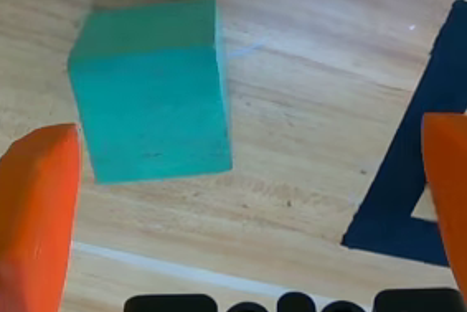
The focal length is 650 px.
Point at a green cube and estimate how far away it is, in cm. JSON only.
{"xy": [150, 91], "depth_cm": 17.5}
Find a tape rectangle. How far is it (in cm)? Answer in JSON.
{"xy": [461, 60], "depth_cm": 21.4}
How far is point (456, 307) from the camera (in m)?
0.08
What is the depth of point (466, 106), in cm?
22.2
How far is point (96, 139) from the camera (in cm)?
18.2
